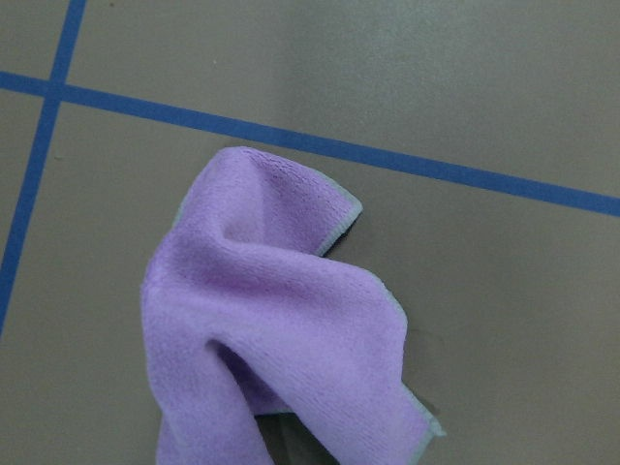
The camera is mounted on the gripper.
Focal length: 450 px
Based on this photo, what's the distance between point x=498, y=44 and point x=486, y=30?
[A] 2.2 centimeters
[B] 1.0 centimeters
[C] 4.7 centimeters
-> B
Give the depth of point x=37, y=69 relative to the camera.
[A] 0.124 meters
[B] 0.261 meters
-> B
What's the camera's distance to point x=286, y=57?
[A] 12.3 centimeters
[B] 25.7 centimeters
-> B
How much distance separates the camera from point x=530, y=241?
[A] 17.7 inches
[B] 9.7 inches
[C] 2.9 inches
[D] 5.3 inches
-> B
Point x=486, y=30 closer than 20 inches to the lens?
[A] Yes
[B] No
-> A
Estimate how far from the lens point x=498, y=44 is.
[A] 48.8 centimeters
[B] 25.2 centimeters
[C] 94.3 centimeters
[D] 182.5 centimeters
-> B
